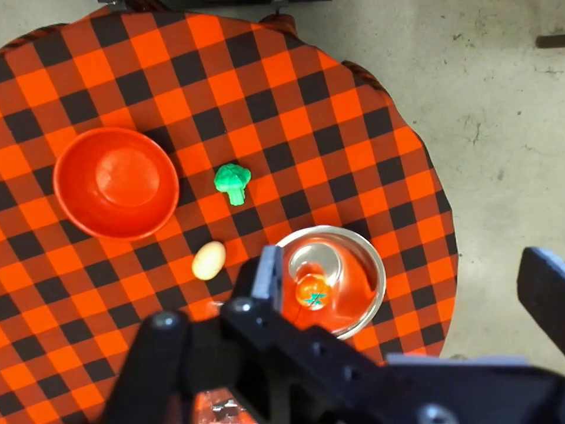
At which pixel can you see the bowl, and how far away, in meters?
[118, 182], 0.659 meters

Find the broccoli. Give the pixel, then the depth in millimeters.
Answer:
(232, 181), 610 millimeters

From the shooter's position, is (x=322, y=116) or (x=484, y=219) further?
(x=484, y=219)

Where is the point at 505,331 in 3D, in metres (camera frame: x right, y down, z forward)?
(0.876, 0.468, 1.629)

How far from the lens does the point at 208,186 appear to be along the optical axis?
665mm

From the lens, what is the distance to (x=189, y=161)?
65.3 cm

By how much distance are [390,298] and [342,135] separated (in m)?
0.293

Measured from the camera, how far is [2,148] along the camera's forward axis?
641mm

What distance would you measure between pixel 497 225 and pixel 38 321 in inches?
54.66

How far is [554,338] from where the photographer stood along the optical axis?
133mm

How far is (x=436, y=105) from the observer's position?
134.1 centimetres

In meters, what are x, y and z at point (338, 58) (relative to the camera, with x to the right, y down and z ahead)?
(0.169, -0.461, 1.285)

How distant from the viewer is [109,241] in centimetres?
68.7

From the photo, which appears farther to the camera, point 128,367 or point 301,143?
point 301,143

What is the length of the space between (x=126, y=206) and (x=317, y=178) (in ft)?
0.953

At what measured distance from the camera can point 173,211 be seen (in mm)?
643

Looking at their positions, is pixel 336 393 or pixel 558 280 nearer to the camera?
pixel 336 393

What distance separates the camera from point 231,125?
0.638 metres

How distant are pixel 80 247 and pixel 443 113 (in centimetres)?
111.9
